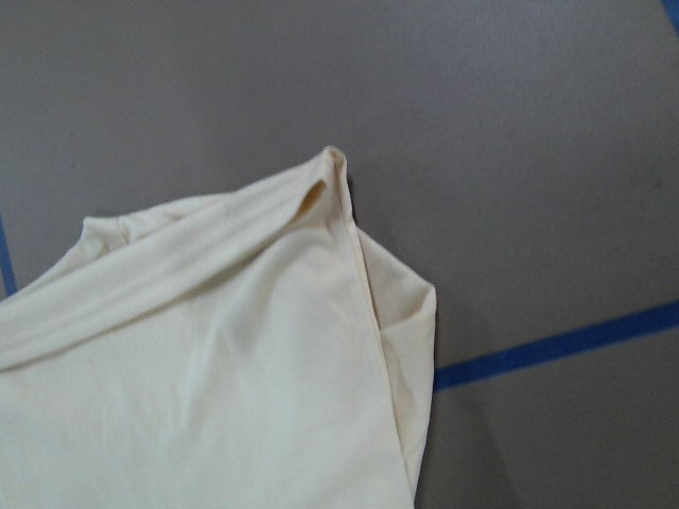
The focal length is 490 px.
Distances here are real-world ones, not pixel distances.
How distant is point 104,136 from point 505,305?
0.250 m

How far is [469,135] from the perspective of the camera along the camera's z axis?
0.227 m

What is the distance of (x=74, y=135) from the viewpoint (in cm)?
30.8

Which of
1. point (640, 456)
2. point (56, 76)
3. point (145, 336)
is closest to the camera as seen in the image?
point (640, 456)

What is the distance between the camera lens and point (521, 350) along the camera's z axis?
214mm

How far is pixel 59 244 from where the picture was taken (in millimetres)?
308

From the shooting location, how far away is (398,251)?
0.235m

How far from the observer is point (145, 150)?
28.7 centimetres

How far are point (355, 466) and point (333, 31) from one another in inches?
8.40

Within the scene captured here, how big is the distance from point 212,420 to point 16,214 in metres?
0.201

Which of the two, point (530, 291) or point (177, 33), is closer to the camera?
point (530, 291)

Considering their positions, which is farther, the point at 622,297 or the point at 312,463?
the point at 312,463

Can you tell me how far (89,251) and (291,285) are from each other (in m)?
0.145

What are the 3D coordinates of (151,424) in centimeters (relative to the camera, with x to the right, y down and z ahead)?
(-10.3, 9.3, 26.5)

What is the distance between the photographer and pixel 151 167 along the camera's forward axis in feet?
0.936

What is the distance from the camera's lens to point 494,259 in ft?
0.722

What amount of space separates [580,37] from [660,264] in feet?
0.337

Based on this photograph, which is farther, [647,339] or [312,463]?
[312,463]

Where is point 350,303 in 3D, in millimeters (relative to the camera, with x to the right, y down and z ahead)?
(5, 24, 231)

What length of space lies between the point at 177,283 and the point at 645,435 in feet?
0.737

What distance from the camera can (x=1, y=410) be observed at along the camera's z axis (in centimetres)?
31.5

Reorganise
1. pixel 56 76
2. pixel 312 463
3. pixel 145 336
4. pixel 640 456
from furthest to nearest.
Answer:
1. pixel 56 76
2. pixel 145 336
3. pixel 312 463
4. pixel 640 456

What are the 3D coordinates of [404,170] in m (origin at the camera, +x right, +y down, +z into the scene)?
(0.031, -0.040, 0.236)
